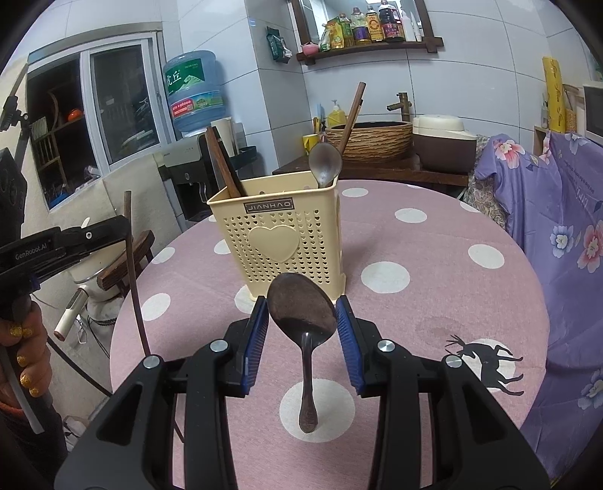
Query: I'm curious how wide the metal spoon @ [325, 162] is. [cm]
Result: 3.4
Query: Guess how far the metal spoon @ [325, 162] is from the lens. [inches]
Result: 8.6
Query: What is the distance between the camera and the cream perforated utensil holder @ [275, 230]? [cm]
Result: 24.0
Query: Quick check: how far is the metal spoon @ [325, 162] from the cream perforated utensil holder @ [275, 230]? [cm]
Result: 8.6
